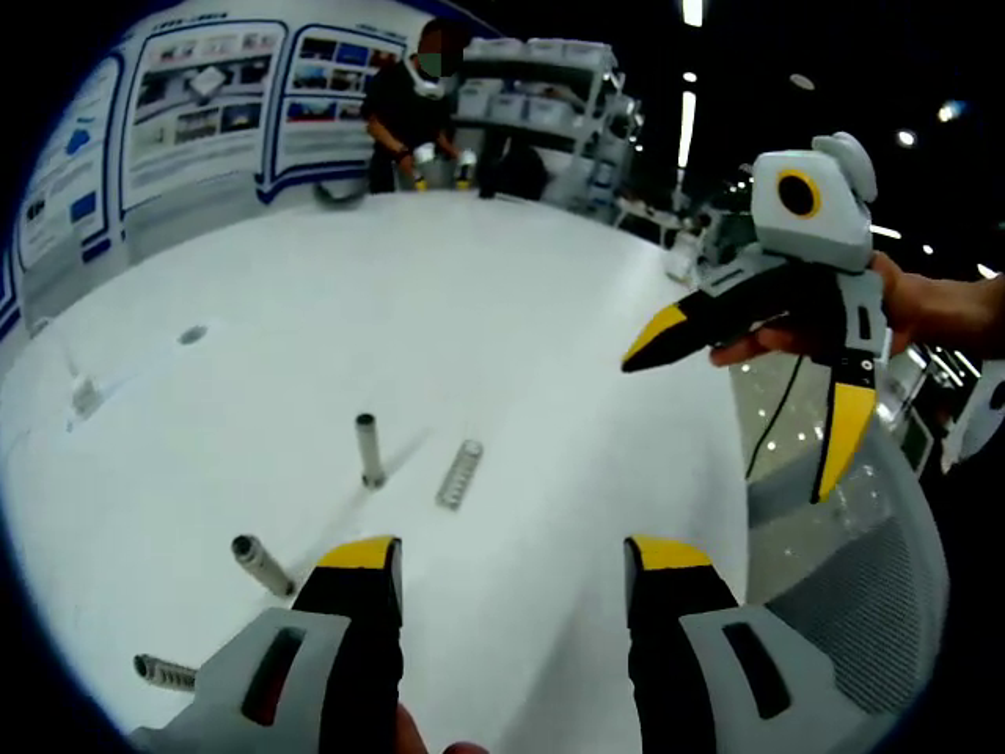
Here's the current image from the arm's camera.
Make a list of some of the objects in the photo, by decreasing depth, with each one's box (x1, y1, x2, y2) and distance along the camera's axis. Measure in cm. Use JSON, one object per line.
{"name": "white storage bin", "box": [490, 93, 528, 123], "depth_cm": 182.9}
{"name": "white storage bin", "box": [526, 97, 575, 130], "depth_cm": 174.4}
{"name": "metal cylinder", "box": [356, 413, 386, 489], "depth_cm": 19.1}
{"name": "metal cylinder", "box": [231, 534, 295, 597], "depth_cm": 9.5}

